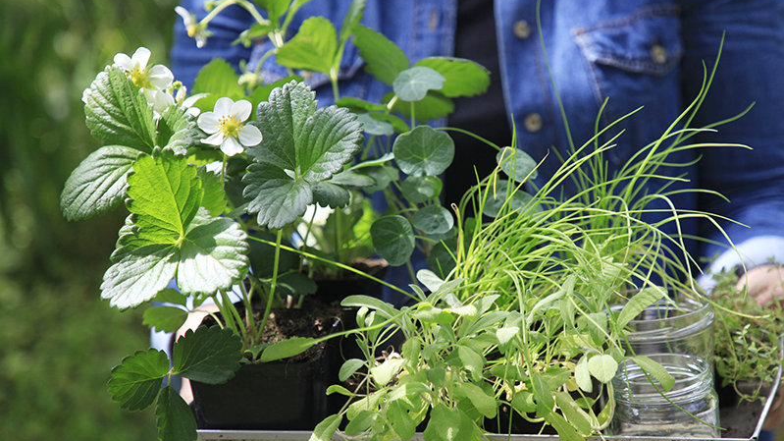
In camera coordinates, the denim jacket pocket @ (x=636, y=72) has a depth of 33 inches.
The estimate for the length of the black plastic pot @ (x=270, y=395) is 4 inches.
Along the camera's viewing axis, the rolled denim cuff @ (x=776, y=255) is 29 inches out.
